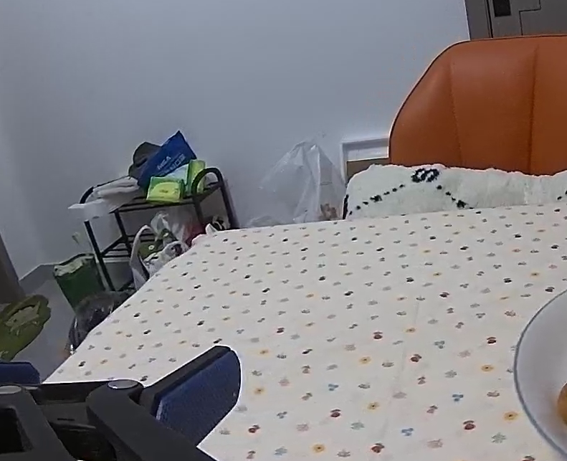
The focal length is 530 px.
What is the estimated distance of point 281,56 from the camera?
1857mm

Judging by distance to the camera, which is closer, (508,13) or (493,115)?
(493,115)

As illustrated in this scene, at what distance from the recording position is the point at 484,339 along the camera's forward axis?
363mm

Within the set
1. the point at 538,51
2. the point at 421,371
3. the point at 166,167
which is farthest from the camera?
the point at 166,167

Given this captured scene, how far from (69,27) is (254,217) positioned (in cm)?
119.4

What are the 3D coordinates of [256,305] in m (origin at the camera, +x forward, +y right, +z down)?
(0.506, -0.026, 0.071)

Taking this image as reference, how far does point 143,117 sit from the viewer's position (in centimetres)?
217.3

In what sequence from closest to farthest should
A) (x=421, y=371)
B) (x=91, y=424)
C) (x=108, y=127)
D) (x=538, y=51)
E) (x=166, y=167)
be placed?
1. (x=91, y=424)
2. (x=421, y=371)
3. (x=538, y=51)
4. (x=166, y=167)
5. (x=108, y=127)

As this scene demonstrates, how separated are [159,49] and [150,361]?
180.6 centimetres

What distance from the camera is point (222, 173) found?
7.022ft

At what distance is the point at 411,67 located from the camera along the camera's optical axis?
1.701m

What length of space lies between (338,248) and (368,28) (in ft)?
4.395

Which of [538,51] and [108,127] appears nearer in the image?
[538,51]

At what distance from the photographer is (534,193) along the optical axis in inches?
29.14

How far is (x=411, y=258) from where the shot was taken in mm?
513

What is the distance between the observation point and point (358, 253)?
55.4 cm

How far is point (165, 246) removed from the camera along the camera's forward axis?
182.6cm

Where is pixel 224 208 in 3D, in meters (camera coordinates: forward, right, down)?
(2.144, -0.240, -0.085)

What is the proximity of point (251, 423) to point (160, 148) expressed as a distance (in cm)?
180.9

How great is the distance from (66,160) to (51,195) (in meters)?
0.248

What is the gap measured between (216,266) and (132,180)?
160.4 centimetres

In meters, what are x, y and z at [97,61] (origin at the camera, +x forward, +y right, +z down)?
(2.152, -0.837, -0.710)

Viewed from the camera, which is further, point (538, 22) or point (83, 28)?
point (83, 28)
